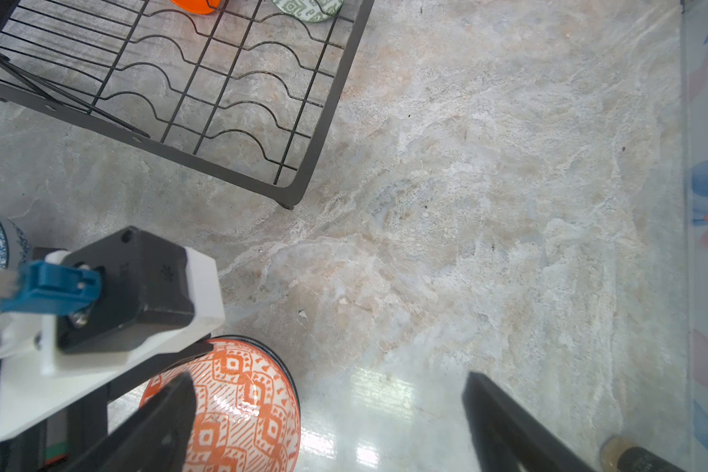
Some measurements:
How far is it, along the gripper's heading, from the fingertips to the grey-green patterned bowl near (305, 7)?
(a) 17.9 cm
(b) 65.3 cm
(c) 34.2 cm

c

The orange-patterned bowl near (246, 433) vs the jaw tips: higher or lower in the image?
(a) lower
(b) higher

a

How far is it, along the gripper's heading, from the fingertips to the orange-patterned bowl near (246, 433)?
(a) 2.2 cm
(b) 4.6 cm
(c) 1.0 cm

b

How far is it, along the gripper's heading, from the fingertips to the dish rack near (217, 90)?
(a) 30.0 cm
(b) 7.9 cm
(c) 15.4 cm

a

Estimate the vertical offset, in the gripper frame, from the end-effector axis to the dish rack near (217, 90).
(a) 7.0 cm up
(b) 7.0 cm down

a

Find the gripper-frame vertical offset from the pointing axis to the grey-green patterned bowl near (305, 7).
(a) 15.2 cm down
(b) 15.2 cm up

b

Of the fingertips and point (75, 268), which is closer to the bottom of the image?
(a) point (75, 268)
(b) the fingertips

b

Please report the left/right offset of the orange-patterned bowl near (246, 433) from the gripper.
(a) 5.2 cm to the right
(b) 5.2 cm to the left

b

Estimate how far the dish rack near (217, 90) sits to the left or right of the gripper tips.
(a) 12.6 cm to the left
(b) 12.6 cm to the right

a

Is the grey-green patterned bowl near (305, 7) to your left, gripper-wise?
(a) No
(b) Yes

b

